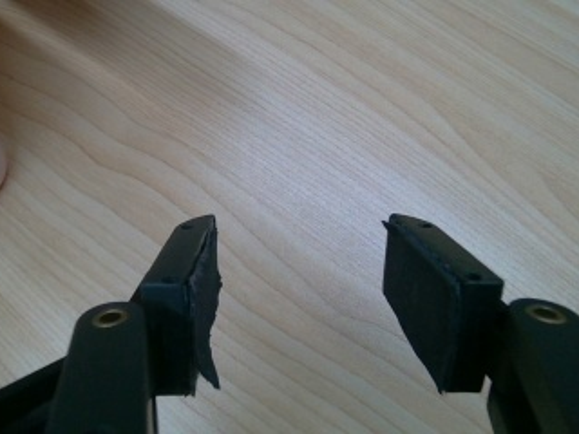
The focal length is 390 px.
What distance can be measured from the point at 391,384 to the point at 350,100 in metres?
0.13

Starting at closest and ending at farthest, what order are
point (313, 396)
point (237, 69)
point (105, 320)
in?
point (105, 320) → point (313, 396) → point (237, 69)

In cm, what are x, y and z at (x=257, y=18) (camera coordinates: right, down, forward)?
(-1.7, -10.7, 21.1)

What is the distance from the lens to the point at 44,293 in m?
0.16

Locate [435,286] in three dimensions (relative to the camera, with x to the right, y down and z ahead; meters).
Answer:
(0.029, 0.014, 0.079)

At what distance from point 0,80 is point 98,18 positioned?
0.06 meters

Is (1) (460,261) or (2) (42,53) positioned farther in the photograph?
(2) (42,53)

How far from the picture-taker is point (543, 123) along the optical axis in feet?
0.66

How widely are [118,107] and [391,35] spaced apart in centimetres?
14.7

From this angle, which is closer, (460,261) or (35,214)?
(460,261)

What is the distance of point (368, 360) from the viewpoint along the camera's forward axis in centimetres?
16.2

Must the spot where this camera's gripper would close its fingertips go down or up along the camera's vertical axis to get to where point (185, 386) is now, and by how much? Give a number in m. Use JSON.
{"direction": "down", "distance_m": 0.023}

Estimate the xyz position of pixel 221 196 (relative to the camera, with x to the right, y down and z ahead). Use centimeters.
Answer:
(-3.1, -1.0, 17.9)

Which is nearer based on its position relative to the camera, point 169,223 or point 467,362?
point 467,362

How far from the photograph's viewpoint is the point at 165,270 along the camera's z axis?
7.4 cm

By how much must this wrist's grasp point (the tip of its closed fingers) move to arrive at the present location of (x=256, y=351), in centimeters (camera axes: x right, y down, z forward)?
(-1.7, 4.7, 4.7)

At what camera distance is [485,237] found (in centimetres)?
18.1

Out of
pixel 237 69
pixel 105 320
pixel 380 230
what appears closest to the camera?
pixel 105 320

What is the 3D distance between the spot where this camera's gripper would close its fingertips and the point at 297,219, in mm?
66

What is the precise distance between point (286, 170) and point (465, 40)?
4.86 inches

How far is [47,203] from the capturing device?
173mm

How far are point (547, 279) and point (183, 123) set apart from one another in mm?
180

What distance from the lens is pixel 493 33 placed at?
0.22m

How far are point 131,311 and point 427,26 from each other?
0.711 ft

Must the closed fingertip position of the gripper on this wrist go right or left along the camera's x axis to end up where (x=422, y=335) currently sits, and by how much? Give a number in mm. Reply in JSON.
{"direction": "right", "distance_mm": 25}

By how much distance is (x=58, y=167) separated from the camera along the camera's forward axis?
17.9 cm

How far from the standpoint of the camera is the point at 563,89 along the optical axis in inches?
8.20
